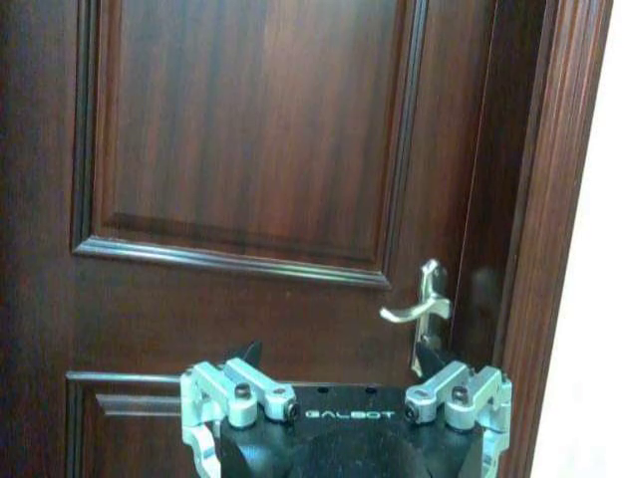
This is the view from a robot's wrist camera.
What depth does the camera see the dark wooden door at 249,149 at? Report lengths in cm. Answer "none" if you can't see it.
45.2 centimeters.

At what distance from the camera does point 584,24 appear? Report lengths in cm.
40.6 centimeters.

